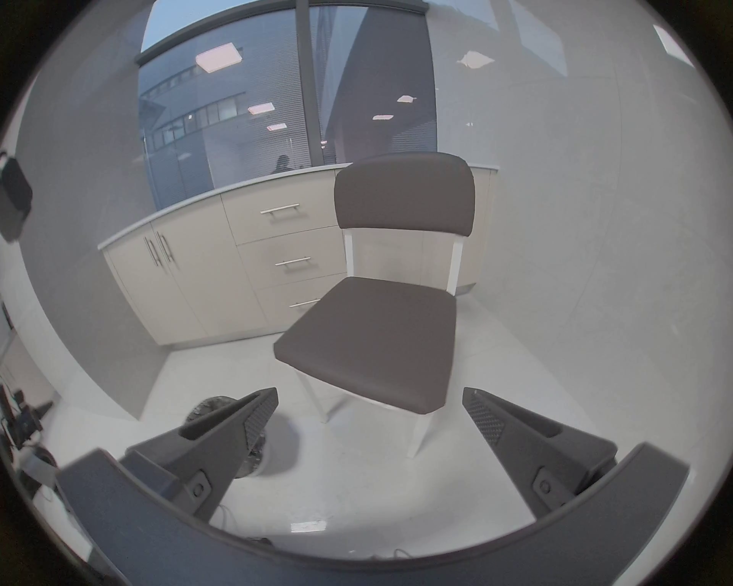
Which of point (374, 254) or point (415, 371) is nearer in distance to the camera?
point (415, 371)

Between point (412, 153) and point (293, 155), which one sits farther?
point (293, 155)

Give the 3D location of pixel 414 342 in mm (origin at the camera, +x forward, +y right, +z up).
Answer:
(393, 99, -102)

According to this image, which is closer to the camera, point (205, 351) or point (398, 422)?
point (398, 422)

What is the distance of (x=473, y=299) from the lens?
1.190m

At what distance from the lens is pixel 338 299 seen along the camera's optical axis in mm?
551

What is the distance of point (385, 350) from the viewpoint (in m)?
0.382

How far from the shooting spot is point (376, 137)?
1.001 m

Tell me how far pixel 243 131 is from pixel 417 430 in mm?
1497

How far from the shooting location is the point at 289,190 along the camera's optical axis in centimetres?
65.9

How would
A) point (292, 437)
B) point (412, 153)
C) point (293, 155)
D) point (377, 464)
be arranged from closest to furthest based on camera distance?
point (412, 153) < point (377, 464) < point (292, 437) < point (293, 155)

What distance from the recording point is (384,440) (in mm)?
588

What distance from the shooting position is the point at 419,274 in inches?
39.85

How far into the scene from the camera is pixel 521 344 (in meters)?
0.844

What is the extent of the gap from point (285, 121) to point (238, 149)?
309 millimetres

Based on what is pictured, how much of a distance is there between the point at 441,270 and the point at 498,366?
56.3cm

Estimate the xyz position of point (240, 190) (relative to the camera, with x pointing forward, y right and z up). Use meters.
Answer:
(0.608, -0.469, 0.381)

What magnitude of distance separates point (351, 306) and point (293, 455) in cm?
57.7

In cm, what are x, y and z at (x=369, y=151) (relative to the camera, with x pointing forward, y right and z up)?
(103.8, 1.7, 86.0)

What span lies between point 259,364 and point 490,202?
1.455m

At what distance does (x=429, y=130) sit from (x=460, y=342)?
1.331m

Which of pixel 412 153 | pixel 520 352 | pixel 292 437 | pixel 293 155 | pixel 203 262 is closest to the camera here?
pixel 412 153

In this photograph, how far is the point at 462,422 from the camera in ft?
1.975
